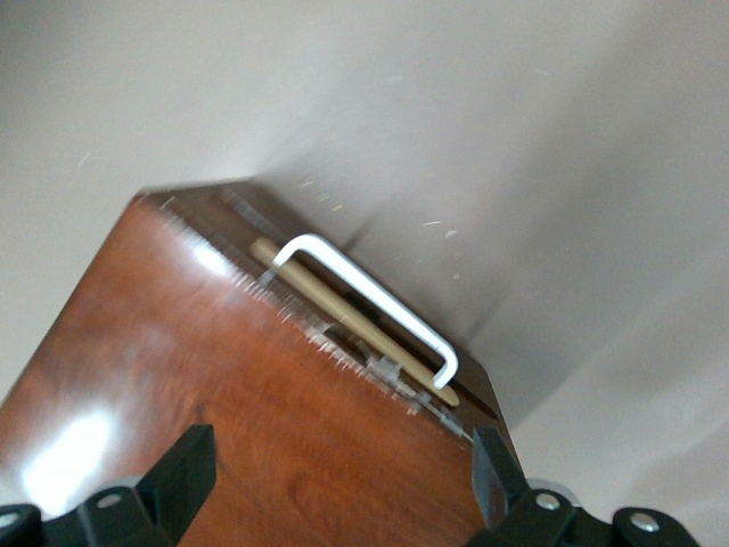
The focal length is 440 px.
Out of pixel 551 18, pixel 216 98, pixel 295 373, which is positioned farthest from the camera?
pixel 216 98

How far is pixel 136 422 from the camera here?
32.3cm

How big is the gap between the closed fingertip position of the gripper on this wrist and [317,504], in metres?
0.197

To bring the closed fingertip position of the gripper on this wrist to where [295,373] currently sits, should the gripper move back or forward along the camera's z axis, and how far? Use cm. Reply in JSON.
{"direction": "forward", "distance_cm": 13.8}

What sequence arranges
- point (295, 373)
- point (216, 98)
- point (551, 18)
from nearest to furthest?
point (295, 373), point (551, 18), point (216, 98)

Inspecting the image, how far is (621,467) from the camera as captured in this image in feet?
1.743

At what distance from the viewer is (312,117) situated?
46.6 centimetres

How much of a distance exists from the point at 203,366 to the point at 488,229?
0.320 meters

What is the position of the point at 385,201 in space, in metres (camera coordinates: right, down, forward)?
(0.019, -0.084, 0.481)

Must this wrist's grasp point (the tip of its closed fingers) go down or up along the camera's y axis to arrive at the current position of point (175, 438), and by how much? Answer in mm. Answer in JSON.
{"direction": "down", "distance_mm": 56}

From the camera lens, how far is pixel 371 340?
1.090ft

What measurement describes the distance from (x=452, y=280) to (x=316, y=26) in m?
0.301

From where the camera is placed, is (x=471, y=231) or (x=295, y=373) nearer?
(x=295, y=373)

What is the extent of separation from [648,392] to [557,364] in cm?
11.0

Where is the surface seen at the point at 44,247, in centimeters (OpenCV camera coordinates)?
(-38.8, -3.7, 52.5)

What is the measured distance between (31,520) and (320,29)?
46.0 centimetres

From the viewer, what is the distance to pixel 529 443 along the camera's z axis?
53.5 cm

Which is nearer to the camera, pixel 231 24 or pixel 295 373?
pixel 295 373

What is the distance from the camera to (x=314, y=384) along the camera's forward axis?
0.995 feet

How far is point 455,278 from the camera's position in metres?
0.495

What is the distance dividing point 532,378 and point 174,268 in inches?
16.15

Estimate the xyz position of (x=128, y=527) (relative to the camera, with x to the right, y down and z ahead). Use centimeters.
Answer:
(-5.5, 5.7, 9.9)

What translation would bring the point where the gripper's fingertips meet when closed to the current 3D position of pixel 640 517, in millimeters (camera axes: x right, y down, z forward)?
(70, -10, -68)

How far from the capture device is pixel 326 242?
49.7 cm

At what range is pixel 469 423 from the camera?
33.7 cm

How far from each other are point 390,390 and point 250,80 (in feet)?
1.162
